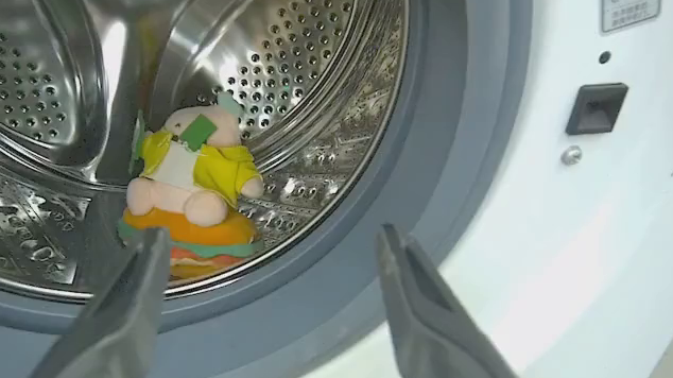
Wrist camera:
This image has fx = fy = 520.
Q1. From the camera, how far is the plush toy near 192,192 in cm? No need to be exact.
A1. 45

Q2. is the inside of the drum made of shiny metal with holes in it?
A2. yes, it is

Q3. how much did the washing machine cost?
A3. i can't tell the price from a photo.

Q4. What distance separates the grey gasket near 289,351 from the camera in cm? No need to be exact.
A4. 26

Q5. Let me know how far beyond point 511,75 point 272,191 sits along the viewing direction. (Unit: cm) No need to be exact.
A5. 26

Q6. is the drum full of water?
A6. no, there's no pool of water in the drum.

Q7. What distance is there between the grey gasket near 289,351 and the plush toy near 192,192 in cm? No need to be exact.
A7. 23

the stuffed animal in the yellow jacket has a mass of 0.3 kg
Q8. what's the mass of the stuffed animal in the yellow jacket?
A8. it's 0.3 kg.

